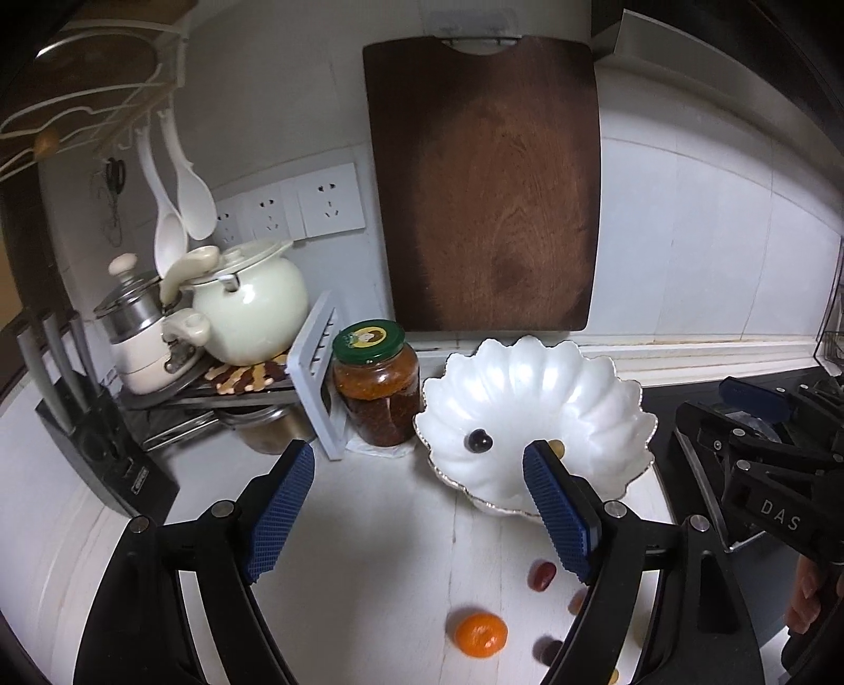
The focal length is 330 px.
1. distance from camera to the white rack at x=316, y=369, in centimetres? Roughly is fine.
35 cm
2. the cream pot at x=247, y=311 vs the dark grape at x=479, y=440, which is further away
the dark grape
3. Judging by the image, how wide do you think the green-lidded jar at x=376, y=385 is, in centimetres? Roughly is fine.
10 cm
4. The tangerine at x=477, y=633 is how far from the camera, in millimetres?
187 mm
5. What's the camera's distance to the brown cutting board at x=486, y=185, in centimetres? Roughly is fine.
33 cm
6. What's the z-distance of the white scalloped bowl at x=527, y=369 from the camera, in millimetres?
456 mm
